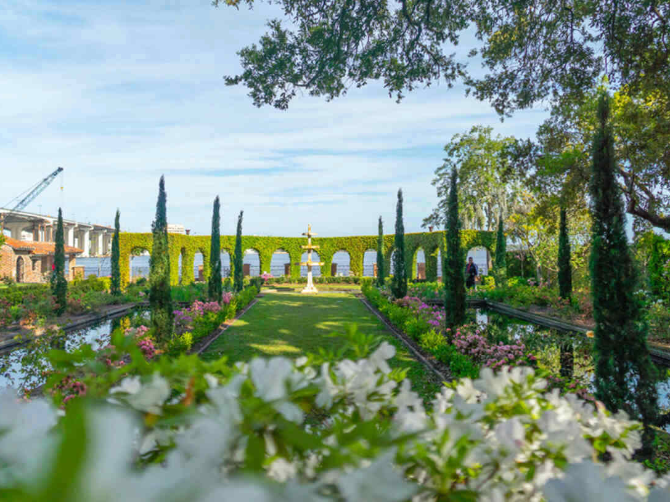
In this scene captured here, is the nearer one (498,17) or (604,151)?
(604,151)

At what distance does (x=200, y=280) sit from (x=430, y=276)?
1485 centimetres

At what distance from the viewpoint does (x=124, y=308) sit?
44.9ft

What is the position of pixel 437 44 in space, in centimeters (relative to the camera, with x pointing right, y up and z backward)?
(168, 341, -666)

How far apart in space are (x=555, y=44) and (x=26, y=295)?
1504 centimetres

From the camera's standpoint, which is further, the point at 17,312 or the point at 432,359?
the point at 17,312

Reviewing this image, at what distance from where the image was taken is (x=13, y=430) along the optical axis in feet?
1.52

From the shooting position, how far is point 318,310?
42.8ft

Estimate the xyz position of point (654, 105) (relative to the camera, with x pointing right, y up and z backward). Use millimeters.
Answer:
(6990, 3192, -9098)

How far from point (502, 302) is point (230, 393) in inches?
637

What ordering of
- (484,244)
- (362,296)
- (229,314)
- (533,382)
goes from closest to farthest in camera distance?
(533,382), (229,314), (362,296), (484,244)

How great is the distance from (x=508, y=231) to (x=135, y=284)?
18591mm

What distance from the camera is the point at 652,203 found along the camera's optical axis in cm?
1005

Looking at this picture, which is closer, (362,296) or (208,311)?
(208,311)

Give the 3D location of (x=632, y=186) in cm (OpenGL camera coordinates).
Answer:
(697, 151, -973)

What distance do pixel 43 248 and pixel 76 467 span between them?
3569 cm

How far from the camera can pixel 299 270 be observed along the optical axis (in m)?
26.2

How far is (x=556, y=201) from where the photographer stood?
11136 millimetres

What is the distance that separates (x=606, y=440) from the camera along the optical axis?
86 centimetres

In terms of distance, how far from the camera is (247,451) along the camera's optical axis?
46 centimetres

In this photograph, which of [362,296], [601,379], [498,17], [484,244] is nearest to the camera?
[601,379]

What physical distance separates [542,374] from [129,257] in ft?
79.1

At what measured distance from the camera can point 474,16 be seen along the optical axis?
6.45 metres
